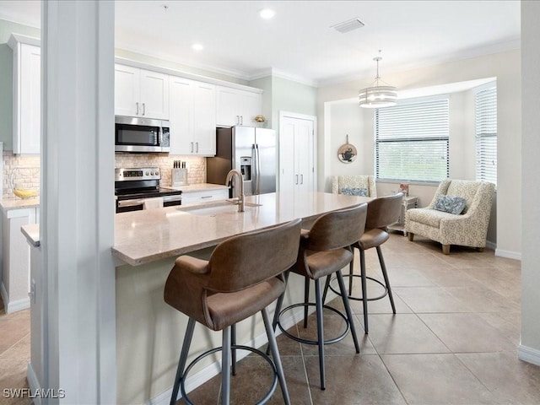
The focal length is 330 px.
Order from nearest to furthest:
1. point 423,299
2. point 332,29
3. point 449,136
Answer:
point 423,299 < point 332,29 < point 449,136

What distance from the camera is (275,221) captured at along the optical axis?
1964 millimetres

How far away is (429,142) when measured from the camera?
6047 mm

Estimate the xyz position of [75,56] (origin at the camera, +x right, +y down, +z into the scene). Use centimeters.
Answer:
(-74, -56, 126)

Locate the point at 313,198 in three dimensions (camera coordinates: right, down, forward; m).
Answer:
(0.39, -0.03, 2.98)

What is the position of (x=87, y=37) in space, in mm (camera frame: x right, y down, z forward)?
(-705, -636, 1281)

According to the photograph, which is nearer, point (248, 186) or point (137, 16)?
point (137, 16)

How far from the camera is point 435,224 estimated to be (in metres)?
4.85

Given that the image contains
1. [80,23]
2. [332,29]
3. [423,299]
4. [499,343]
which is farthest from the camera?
[332,29]

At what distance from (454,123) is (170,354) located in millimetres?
5847

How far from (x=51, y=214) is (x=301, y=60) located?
4531 mm

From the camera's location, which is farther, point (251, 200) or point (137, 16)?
point (137, 16)

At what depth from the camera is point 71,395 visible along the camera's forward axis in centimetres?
135

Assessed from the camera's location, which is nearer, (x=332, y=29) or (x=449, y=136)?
(x=332, y=29)

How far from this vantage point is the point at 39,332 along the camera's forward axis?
1639 millimetres

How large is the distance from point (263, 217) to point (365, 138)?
5258 millimetres

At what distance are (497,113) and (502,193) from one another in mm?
1083

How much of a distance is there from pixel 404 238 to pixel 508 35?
3138mm

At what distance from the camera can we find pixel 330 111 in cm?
655

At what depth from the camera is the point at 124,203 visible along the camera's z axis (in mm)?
3707

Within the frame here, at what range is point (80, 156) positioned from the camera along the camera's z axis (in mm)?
1299

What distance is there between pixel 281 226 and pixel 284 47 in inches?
151

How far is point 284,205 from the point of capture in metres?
2.58
